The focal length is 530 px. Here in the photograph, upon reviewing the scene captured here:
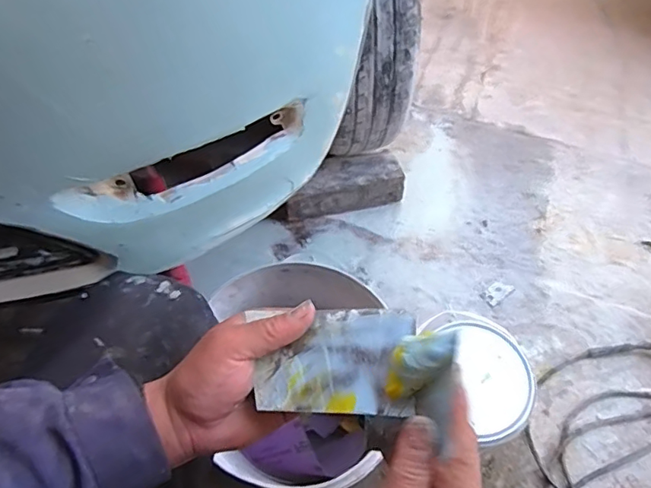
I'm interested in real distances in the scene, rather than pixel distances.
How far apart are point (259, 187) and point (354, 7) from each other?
213 mm

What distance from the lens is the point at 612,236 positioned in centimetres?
95.6

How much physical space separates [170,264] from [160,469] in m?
0.283

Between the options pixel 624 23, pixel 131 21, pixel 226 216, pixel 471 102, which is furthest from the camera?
pixel 624 23

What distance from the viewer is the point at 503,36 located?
131.2 cm

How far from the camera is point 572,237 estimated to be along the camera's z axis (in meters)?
0.954

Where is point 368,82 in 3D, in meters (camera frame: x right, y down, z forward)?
(0.059, -0.223, 0.732)

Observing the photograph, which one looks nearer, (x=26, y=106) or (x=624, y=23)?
(x=26, y=106)

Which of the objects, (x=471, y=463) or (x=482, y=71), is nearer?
(x=471, y=463)

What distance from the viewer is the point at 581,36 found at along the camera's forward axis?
4.342 feet

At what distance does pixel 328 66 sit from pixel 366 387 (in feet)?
1.086

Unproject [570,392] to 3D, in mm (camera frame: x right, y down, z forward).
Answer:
(380, 231, 825)

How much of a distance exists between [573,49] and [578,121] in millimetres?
274

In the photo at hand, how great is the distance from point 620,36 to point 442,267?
87.3 cm

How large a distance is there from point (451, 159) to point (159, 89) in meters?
0.718

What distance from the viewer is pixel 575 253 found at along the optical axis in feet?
3.084

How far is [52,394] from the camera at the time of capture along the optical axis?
1.235 ft

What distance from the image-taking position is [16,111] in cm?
40.6

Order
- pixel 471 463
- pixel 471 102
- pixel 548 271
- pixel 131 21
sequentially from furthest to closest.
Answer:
1. pixel 471 102
2. pixel 548 271
3. pixel 131 21
4. pixel 471 463

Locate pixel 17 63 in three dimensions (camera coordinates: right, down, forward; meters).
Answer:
(-0.220, -0.129, 0.378)

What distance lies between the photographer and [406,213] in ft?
3.236

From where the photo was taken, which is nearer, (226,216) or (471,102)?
(226,216)

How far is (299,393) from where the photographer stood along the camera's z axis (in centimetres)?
38.5
